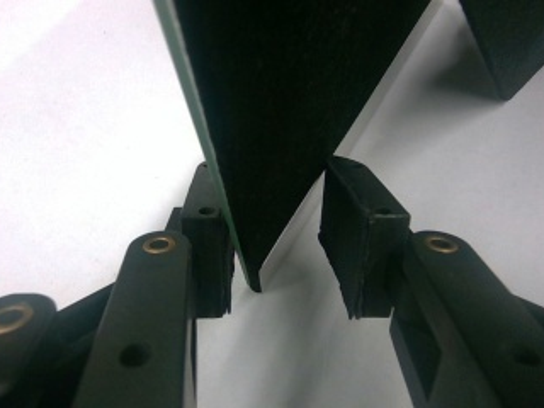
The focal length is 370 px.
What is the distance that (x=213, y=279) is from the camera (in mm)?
83

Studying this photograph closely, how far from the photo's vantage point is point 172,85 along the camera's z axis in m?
0.170

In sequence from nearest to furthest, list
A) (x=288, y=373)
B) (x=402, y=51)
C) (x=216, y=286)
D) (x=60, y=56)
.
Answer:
1. (x=216, y=286)
2. (x=288, y=373)
3. (x=402, y=51)
4. (x=60, y=56)

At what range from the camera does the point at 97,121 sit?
0.540ft

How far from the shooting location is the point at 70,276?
0.129 metres

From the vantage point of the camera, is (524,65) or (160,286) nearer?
(160,286)

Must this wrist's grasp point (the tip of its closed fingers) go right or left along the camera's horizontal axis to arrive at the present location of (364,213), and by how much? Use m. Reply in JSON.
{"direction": "right", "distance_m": 0.019}

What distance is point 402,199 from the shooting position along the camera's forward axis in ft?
0.425

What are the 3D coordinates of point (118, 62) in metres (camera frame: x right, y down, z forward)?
(-0.078, -0.072, 0.183)

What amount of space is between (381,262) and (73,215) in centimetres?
11.8

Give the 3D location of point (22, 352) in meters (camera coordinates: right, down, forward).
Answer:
(-0.035, 0.021, 0.050)

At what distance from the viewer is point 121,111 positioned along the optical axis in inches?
6.53

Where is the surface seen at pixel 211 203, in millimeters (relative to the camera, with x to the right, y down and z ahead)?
(-14, 0, 85)

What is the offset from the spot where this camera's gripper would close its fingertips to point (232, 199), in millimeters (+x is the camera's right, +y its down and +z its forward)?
(-8, 4, -39)

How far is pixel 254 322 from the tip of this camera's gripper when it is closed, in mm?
42

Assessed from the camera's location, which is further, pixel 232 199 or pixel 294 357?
pixel 294 357

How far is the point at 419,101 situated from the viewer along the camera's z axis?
14.9 centimetres

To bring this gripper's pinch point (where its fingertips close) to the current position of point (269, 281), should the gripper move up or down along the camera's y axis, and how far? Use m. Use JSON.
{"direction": "down", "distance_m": 0.030}

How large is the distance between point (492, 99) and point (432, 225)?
2.40 inches

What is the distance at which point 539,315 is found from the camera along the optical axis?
0.068 m

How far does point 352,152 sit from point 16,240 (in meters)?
0.135

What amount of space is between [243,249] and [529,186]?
0.340 ft

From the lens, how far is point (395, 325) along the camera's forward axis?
8.1 cm

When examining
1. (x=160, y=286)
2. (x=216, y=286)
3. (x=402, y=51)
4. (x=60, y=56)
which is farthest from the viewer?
(x=60, y=56)

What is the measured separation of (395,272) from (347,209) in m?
0.017

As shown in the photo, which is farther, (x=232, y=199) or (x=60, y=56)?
(x=60, y=56)

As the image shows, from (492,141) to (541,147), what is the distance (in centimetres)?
1.6
